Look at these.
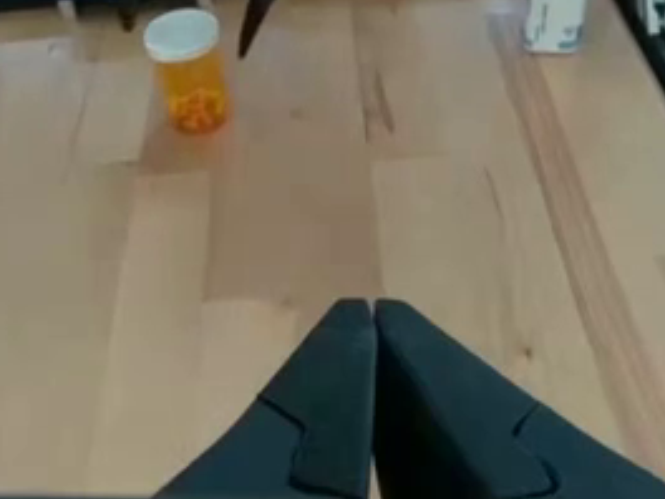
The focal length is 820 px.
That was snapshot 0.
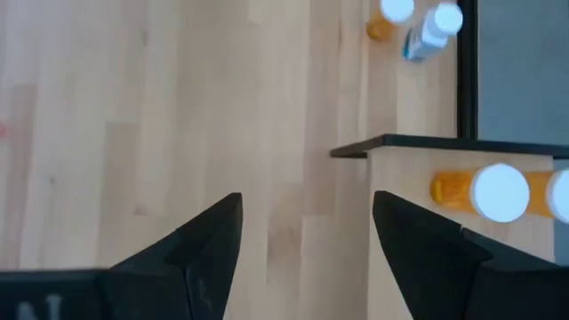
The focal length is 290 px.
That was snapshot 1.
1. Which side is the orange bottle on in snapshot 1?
right
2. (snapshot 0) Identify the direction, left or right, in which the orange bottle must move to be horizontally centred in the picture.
right
